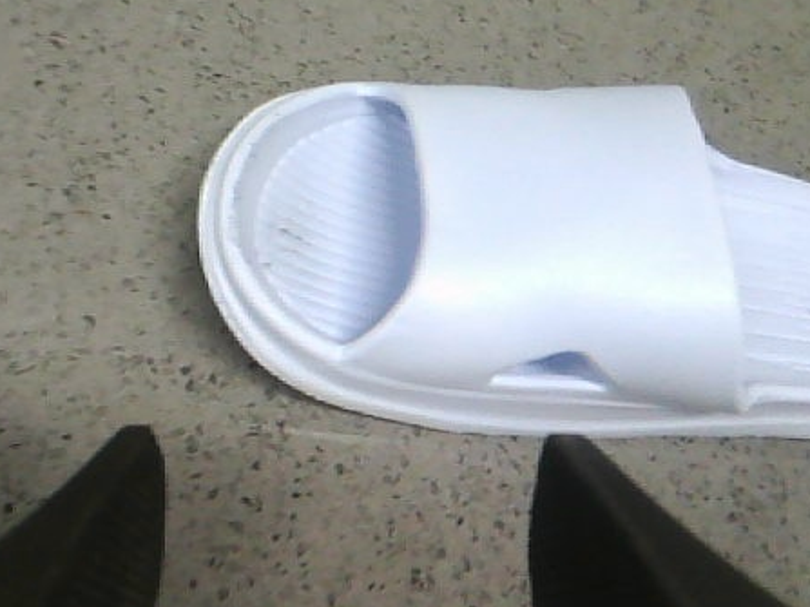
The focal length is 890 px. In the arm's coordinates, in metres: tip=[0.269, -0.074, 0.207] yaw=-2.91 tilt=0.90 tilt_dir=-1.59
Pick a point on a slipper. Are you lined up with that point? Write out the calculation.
Slipper: pixel (455, 258)
Going straight down, the gripper lands at: (204, 587)
Gap right in the picture ≈ 0.042 m
Gap up in the picture ≈ 0.069 m
Picture right, in the arm's axes = (cos(yaw), sin(yaw)) = (cos(-2.91), sin(-2.91)) = (-0.973, -0.230)
Picture up, in the arm's axes = (-sin(yaw), cos(yaw)) = (0.230, -0.973)
Move = gap right * picture right + gap up * picture up = 0.042 * (-0.973, -0.230) + 0.069 * (0.230, -0.973) = (-0.025, -0.077) m
Goal = tip + move = (0.269, -0.074) + (-0.025, -0.077) = (0.244, -0.151) m
Length of the move = sqrt((-0.025)^2 + (-0.077)^2) = 0.081 m
Lined up (within 0.02 m)? 0.081 >= 0.02, so no
